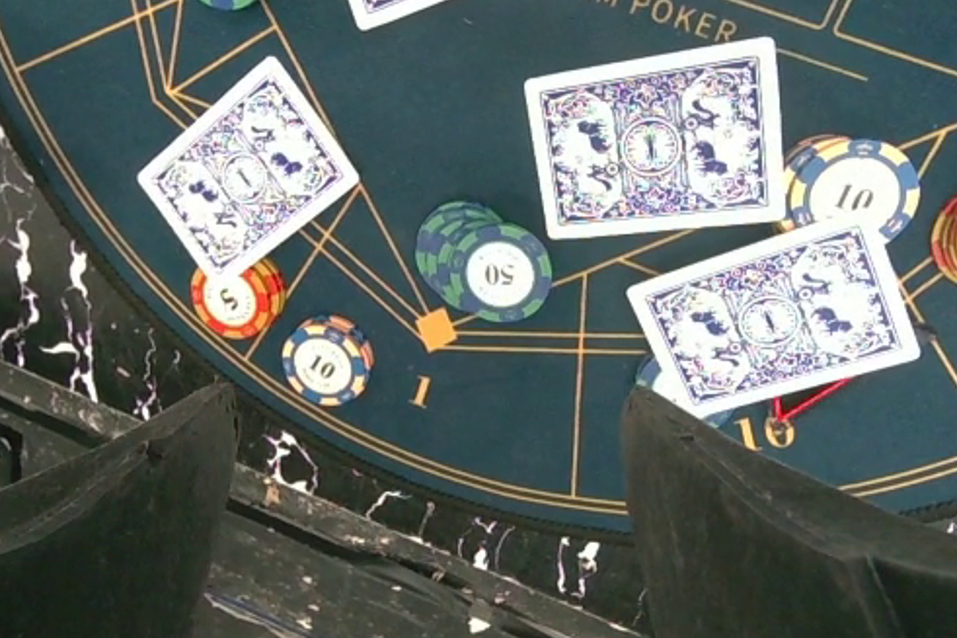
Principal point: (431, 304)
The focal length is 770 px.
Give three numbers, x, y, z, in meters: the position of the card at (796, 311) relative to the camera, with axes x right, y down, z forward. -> (0.135, 0.003, 0.281)
